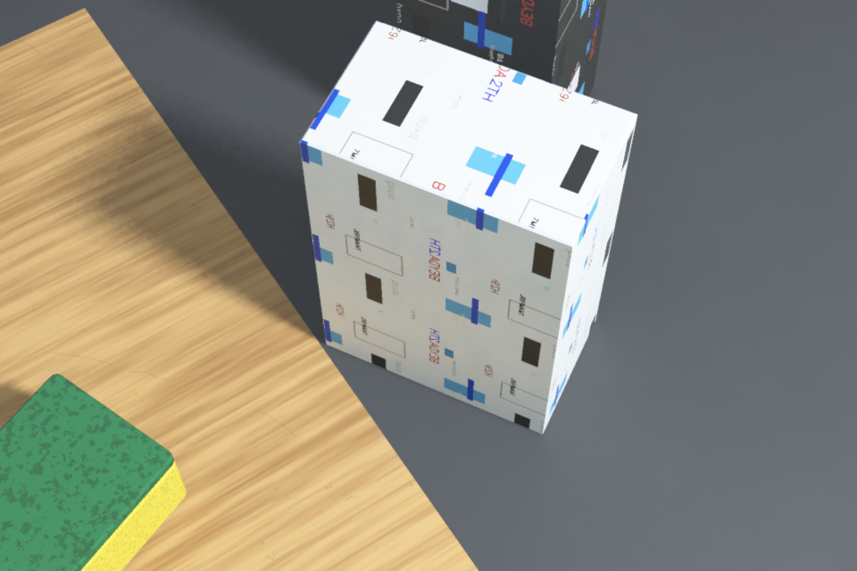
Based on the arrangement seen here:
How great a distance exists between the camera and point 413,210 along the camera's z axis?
505 mm

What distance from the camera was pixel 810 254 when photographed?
2.148 feet

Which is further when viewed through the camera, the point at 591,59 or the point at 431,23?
the point at 591,59

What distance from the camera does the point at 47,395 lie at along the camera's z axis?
1.885 feet

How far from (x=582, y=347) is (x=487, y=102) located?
157mm

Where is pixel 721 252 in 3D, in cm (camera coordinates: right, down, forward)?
(13.4, -1.5, 65.5)

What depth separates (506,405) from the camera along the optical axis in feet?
1.97

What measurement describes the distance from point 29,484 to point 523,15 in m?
0.27

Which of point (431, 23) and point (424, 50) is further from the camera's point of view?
point (431, 23)

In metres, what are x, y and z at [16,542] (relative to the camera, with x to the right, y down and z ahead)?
(-0.156, 0.097, 0.544)

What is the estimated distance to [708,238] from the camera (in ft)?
2.16

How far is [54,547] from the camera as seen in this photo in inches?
21.36

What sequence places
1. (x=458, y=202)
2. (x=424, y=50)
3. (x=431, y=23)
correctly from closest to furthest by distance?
1. (x=458, y=202)
2. (x=424, y=50)
3. (x=431, y=23)

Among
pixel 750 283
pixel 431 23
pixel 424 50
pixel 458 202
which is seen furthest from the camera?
pixel 750 283

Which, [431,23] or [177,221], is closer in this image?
[431,23]

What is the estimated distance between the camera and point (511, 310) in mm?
533

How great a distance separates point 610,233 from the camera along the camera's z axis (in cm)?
56.5

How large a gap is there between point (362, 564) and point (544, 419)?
0.313ft

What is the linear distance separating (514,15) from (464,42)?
0.113ft

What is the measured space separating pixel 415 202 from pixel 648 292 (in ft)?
0.59

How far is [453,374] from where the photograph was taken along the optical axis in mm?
599

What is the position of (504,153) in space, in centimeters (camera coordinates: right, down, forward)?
(2.6, -4.6, 49.8)
